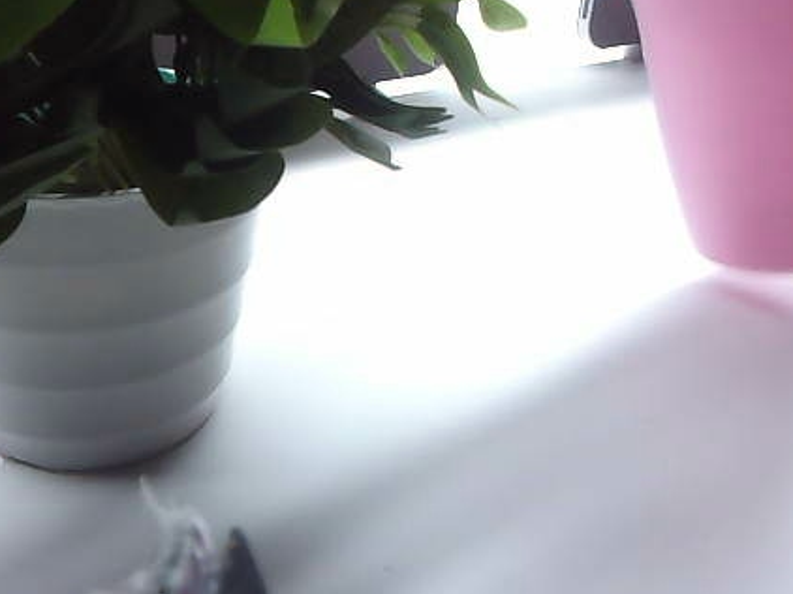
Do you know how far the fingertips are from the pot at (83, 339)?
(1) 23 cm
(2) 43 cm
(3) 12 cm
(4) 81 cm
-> 1
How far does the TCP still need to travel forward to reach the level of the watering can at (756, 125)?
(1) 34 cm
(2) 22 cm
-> 1
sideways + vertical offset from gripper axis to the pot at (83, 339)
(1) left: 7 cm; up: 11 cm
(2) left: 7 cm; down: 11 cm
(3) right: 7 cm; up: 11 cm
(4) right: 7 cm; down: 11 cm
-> 2
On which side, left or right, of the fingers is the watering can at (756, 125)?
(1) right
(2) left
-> 1
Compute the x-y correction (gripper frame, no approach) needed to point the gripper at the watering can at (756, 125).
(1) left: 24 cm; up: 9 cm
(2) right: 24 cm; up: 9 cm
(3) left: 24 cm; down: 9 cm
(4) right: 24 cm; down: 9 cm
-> 4
